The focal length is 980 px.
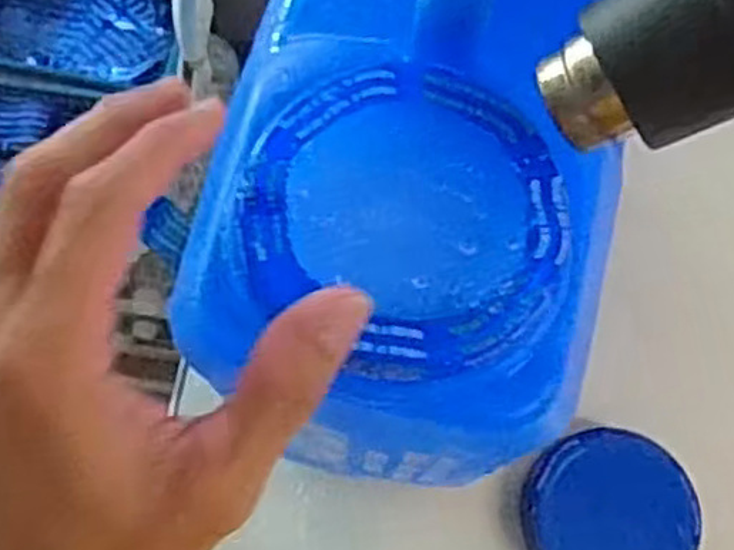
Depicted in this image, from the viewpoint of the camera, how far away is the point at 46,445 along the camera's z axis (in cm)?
24.8

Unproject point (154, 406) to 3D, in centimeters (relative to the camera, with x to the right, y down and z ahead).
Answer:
(-5.5, 3.4, 25.5)

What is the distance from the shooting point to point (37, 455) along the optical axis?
248mm

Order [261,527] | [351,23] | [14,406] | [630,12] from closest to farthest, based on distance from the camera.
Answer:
[14,406] < [630,12] < [351,23] < [261,527]

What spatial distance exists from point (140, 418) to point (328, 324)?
0.054 metres

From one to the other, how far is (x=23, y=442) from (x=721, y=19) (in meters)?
0.225

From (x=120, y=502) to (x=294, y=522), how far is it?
45.6 cm

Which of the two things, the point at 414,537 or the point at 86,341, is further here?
the point at 414,537

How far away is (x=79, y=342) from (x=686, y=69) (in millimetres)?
192

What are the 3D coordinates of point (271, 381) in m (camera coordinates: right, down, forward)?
(-0.025, 0.027, 0.252)

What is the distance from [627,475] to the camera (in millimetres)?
705

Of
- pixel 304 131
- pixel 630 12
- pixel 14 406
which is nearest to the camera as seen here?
pixel 14 406

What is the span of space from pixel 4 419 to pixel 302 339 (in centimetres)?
7.7

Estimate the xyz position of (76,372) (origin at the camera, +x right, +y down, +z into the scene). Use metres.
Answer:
(-0.073, 0.025, 0.247)

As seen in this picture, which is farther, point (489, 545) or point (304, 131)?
point (489, 545)

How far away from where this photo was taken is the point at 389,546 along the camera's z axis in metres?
0.702

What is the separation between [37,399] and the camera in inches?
9.66

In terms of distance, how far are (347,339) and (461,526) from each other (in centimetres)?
48.0

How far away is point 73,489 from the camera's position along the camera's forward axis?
0.820ft

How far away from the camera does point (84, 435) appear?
9.75 inches

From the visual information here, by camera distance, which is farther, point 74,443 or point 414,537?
point 414,537

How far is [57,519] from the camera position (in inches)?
9.93

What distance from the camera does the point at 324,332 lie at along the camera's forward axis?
0.258 metres
